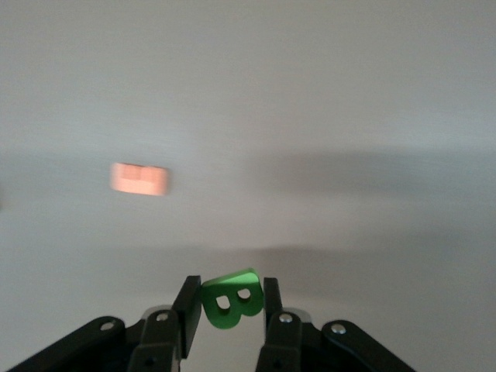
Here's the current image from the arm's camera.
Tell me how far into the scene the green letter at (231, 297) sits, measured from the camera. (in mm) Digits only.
155
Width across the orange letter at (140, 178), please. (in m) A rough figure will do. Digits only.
0.02
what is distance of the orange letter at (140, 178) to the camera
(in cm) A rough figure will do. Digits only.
21
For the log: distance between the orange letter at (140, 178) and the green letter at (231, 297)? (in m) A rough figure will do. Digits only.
0.11
